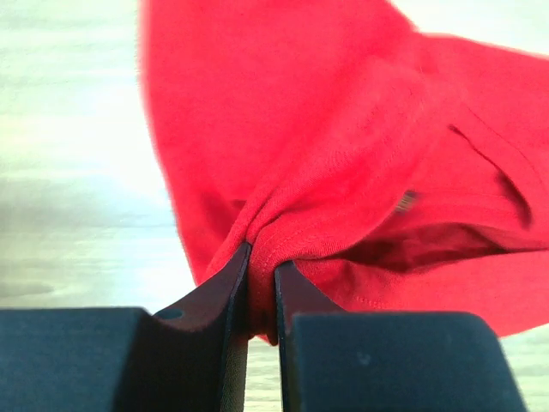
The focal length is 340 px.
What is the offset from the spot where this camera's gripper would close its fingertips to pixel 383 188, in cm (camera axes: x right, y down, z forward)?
(6.3, -2.8, 2.9)

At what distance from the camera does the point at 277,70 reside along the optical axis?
0.704 feet

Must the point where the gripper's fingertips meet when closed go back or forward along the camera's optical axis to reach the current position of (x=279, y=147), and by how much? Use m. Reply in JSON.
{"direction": "forward", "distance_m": 0.063}

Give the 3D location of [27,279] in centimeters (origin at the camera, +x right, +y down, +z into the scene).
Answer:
(-18.0, 4.9, 24.0)

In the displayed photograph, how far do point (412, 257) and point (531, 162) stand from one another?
0.098 m

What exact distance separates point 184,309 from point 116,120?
19.5cm

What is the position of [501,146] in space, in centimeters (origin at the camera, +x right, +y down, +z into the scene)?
(14.2, -4.1, 21.1)

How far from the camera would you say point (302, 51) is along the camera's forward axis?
0.697ft

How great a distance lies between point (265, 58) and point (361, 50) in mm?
61

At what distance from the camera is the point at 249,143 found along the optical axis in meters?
0.216

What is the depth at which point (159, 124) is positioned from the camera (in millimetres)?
216

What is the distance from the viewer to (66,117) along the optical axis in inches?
9.02

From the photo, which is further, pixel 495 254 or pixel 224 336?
pixel 495 254

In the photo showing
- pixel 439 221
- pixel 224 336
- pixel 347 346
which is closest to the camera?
pixel 347 346

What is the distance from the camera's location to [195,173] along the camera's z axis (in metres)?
0.215

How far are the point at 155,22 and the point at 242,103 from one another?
0.247 feet

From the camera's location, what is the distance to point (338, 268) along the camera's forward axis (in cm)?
16.9

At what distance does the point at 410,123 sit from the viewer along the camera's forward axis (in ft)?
0.616

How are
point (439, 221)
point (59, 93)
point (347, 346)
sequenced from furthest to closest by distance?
1. point (59, 93)
2. point (439, 221)
3. point (347, 346)

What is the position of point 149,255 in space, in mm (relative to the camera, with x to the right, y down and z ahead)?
(-90, 32, 237)

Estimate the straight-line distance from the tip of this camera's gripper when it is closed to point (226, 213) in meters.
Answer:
0.066

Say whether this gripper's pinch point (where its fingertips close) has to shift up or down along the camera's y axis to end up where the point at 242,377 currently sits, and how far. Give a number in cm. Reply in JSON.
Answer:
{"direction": "down", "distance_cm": 3.8}

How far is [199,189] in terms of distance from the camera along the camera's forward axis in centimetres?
21.3

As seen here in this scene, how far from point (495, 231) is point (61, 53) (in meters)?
0.309

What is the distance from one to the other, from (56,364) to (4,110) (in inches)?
10.73

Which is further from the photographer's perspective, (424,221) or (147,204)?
(147,204)
